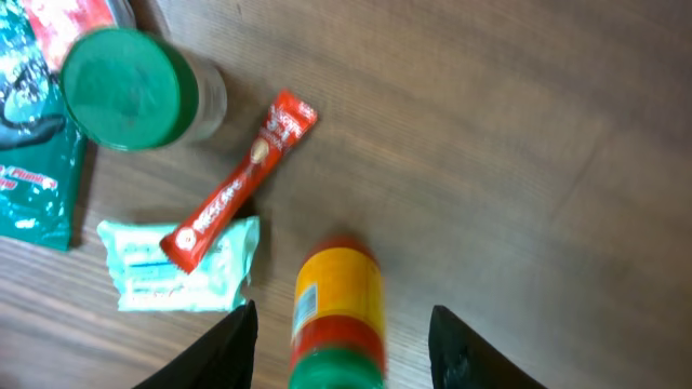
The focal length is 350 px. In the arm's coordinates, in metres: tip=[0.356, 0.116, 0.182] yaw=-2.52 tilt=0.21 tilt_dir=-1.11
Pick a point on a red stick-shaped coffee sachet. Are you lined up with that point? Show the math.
Red stick-shaped coffee sachet: pixel (292, 118)
Going straight down, the gripper lands at: (335, 183)
Error right in the image: about -0.033 m
Error up in the image: about 0.052 m
Image right, in the arm's axes = (cos(yaw), sin(yaw)) = (cos(-2.52), sin(-2.52)) = (-0.813, -0.582)
Image up, in the arm's axes = (-sin(yaw), cos(yaw)) = (0.582, -0.813)
Move = error right * image right + error up * image up = -0.033 * (-0.813, -0.582) + 0.052 * (0.582, -0.813) = (0.057, -0.023) m
Target = tip + move = (0.356, 0.116) + (0.057, -0.023) = (0.413, 0.093) m
Distance to move = sqrt(0.057^2 + (-0.023)^2) = 0.061 m
Lined up (within 0.02 m)? 0.061 >= 0.02, so no
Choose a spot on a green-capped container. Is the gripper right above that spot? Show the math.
Green-capped container: pixel (143, 91)
Going straight down, the gripper lands at: (335, 183)
Error right in the image: about -0.104 m
Error up in the image: about 0.067 m
Image right, in the arm's axes = (cos(yaw), sin(yaw)) = (cos(-2.52), sin(-2.52)) = (-0.813, -0.582)
Image up, in the arm's axes = (-sin(yaw), cos(yaw)) = (0.582, -0.813)
Move = error right * image right + error up * image up = -0.104 * (-0.813, -0.582) + 0.067 * (0.582, -0.813) = (0.124, 0.006) m
Target = tip + move = (0.356, 0.116) + (0.124, 0.006) = (0.480, 0.122) m
Distance to move = sqrt(0.124^2 + 0.006^2) = 0.124 m
Lined up (within 0.02 m)? 0.124 >= 0.02, so no
